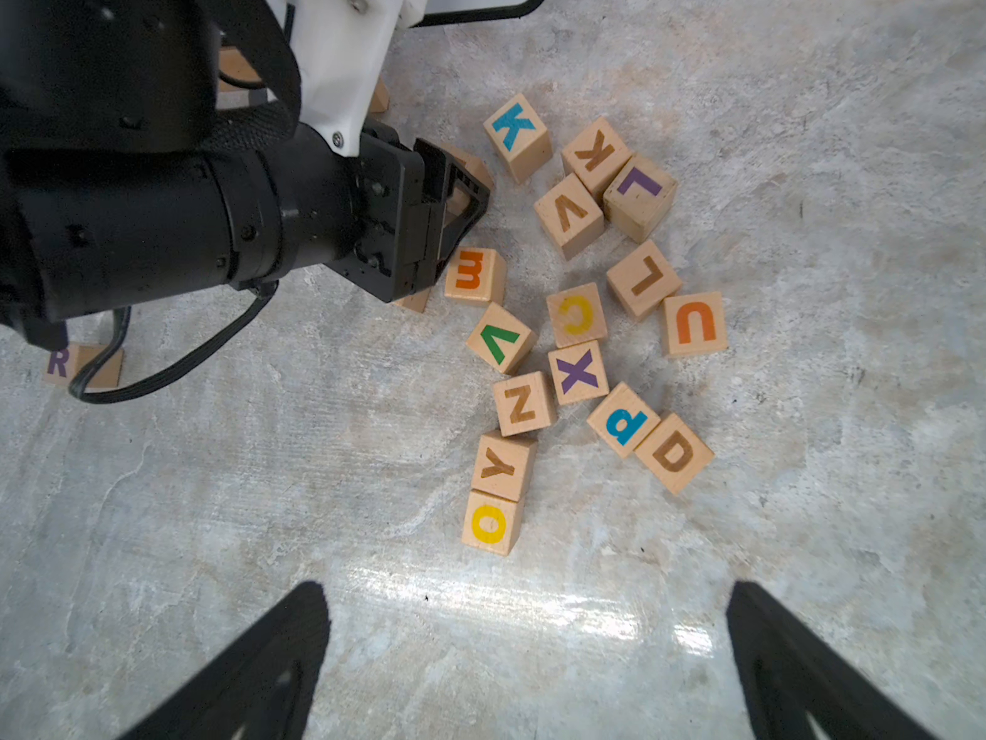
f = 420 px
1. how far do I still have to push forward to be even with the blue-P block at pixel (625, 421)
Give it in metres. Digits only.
0.13
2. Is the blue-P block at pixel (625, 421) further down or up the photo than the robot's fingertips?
up
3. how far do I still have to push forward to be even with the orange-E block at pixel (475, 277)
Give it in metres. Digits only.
0.18
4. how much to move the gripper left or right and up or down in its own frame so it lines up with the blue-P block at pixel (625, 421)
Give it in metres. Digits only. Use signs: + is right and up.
0.05, -0.04
